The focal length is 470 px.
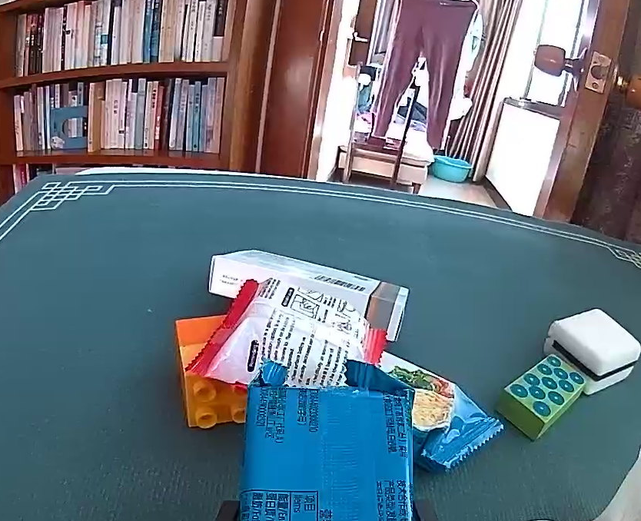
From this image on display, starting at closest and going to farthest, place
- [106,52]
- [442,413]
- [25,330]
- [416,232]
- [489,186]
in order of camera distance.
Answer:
[442,413] → [25,330] → [416,232] → [106,52] → [489,186]

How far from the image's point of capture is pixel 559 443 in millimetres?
208

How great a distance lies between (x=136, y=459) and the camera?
6.75 inches

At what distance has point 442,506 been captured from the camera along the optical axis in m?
0.169

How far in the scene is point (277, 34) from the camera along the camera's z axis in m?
1.230

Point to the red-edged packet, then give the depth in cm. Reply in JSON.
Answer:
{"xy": [297, 334], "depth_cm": 17.3}

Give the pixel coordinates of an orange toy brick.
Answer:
[205,388]

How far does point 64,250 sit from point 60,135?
1.176 meters

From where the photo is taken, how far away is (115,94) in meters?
1.197

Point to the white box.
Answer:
(305, 284)

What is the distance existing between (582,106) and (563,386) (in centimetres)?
47.7

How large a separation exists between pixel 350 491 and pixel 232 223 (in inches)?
12.06

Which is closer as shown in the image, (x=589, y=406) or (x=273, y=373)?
(x=273, y=373)

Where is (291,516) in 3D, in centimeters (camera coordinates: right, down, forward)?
(-0.7, 5.7, 9.5)

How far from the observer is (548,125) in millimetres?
3118

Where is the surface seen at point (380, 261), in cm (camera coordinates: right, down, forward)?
(4.4, 0.0, 35.5)

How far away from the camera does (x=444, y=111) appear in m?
2.468

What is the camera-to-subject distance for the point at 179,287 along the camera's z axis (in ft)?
0.956

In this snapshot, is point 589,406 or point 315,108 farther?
point 315,108

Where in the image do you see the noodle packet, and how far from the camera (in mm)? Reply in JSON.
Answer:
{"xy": [447, 419], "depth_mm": 184}

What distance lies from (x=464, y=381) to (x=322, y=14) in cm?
122.3
